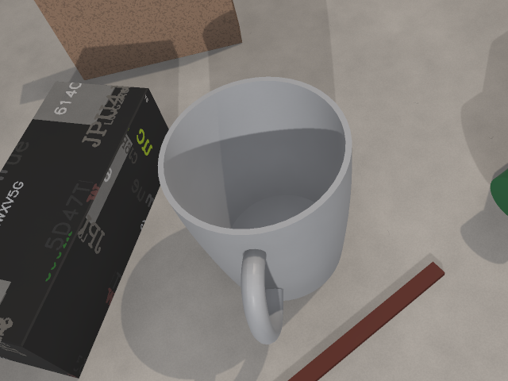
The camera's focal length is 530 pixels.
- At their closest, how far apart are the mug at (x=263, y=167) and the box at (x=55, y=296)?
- 4.9 cm
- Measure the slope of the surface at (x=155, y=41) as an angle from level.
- 90 degrees
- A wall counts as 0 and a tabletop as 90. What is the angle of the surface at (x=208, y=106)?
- 2 degrees
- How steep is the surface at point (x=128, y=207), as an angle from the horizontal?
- 90 degrees
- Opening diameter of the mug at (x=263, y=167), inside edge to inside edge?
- 8.4 cm
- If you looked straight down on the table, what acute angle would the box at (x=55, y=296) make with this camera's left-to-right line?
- 75 degrees
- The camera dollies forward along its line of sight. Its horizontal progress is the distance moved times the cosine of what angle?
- 55 degrees
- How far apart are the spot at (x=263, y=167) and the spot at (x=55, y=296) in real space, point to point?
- 13.4 cm
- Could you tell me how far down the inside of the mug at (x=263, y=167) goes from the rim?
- 9.2 cm
